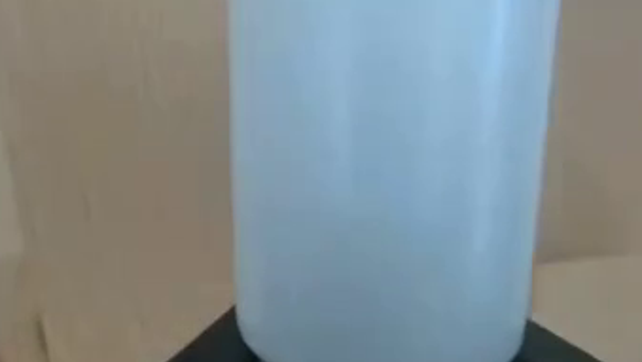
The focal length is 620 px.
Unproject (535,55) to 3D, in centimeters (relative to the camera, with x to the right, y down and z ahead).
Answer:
(2.5, -1.5, 7.6)

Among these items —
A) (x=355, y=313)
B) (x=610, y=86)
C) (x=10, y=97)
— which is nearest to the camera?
(x=355, y=313)

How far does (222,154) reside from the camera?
157 millimetres

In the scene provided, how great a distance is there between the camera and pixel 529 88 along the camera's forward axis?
3.01 inches

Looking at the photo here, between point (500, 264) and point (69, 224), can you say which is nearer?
point (500, 264)

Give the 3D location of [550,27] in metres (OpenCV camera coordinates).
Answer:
(0.028, -0.019, 0.078)

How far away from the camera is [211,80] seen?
0.154 meters

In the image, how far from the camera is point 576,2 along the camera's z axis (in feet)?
0.539

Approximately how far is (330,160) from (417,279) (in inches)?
0.70

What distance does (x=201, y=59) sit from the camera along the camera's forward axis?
15.3cm

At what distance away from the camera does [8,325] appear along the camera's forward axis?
0.157 m

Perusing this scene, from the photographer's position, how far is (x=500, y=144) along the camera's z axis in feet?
0.245

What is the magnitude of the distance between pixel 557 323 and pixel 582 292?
11mm

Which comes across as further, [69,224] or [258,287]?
[69,224]

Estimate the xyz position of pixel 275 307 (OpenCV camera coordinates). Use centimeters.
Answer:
(-0.6, 1.7, 8.0)

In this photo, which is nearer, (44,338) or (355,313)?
(355,313)

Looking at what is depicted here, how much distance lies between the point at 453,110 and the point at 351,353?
0.031m

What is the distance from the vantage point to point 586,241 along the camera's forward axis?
17.7cm

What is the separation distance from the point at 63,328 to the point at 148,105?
64 mm

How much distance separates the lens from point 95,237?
156 millimetres

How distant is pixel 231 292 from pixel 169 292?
0.055 ft

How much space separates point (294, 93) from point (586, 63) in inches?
4.75

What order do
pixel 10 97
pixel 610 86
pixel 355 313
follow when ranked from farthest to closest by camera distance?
1. pixel 610 86
2. pixel 10 97
3. pixel 355 313
